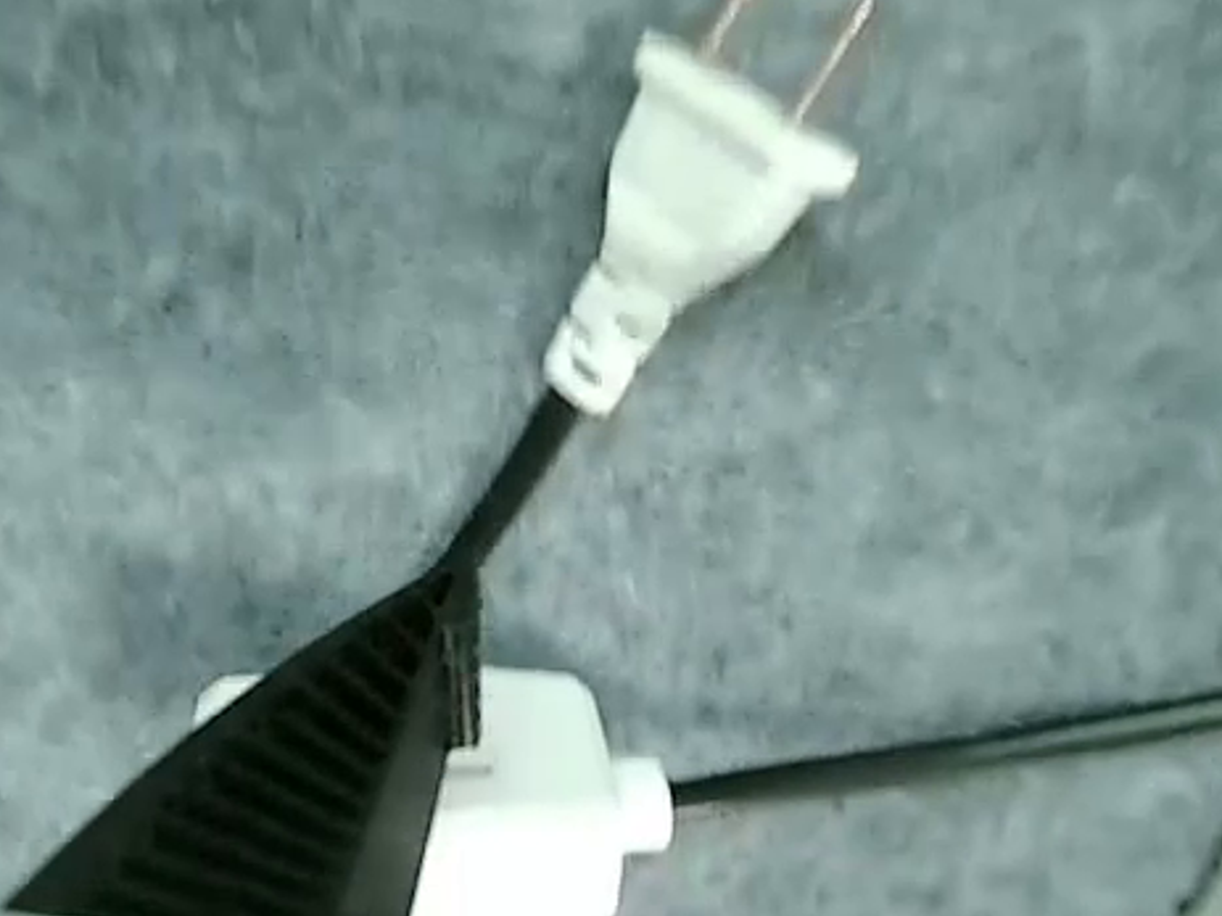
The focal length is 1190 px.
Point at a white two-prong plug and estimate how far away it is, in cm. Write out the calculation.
Location: (721, 167)
Edges: (613, 158), (800, 214)
Apparent span = sqrt((800 - 613)^2 + (214 - 158)^2) = 195 px
Real span: about 2.1 cm
Depth = focal length * real span / apparent span = 1190 * 2.1 / 195 = 12.8 cm
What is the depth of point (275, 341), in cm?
14.0
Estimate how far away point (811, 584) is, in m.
0.15
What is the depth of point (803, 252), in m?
0.14
